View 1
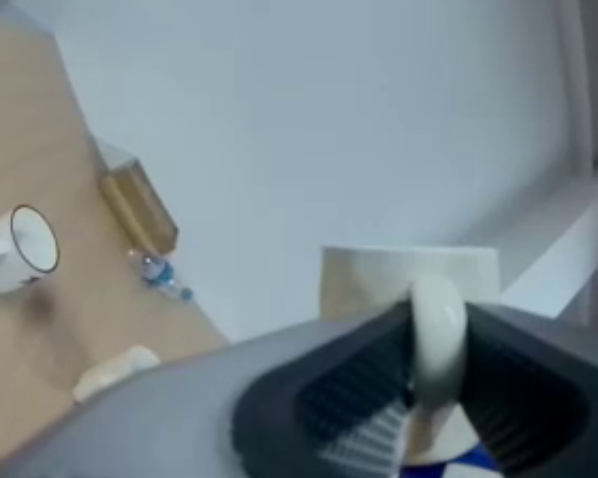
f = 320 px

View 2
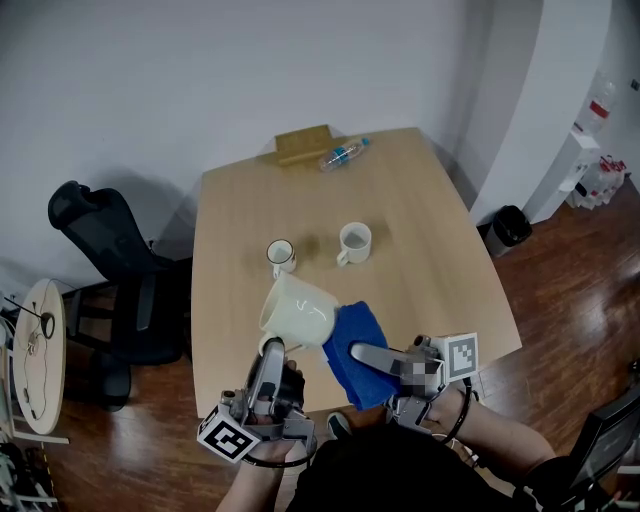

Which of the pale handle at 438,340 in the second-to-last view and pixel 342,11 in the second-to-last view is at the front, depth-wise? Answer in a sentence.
The pale handle at 438,340 in the second-to-last view sits closer.
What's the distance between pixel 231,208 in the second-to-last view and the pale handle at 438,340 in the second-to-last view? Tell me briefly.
Somewhere around 89.8cm.
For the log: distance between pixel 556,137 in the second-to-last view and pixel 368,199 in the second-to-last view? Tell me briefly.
approx 104.0cm
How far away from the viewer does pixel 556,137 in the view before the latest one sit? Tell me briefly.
Roughly 114.7cm from the viewpoint.
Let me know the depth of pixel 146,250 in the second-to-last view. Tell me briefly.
Maybe 79.4cm.
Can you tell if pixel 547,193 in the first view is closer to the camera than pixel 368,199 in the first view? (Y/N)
N
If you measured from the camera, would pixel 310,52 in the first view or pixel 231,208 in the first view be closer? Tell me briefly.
pixel 310,52 in the first view
